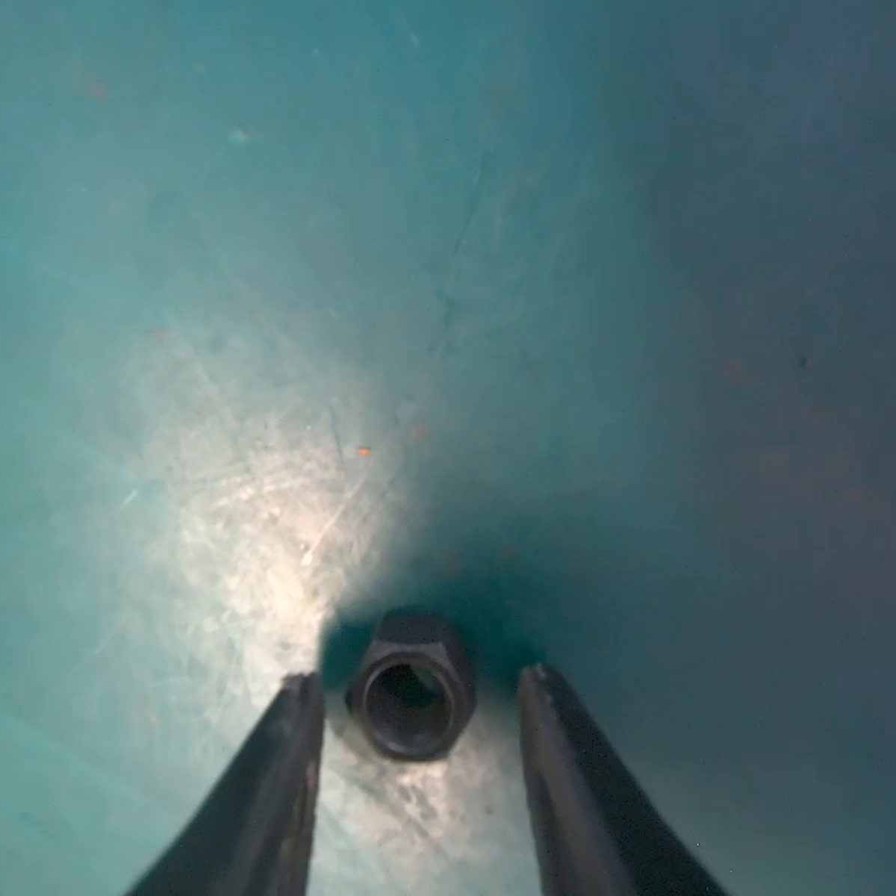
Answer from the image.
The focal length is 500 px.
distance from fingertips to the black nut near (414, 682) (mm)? 8 mm from the fingertips.
